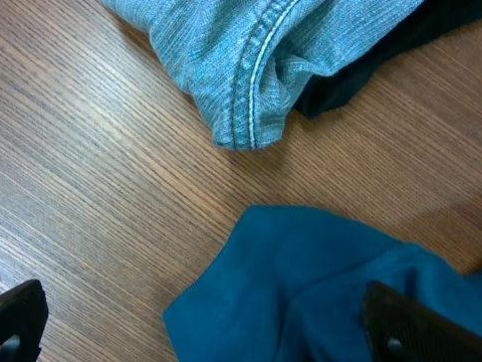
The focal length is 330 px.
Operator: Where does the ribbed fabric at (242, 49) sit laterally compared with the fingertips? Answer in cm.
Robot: Right: 1.4 cm
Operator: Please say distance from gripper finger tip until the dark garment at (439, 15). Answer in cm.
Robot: Roughly 20.3 cm
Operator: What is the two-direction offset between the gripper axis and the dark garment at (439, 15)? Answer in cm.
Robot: Right: 13.2 cm, up: 7.6 cm
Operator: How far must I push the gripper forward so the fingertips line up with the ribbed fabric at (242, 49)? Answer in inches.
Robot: Roughly 2.4 in
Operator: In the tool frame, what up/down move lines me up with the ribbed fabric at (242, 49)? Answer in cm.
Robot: Up: 6.3 cm
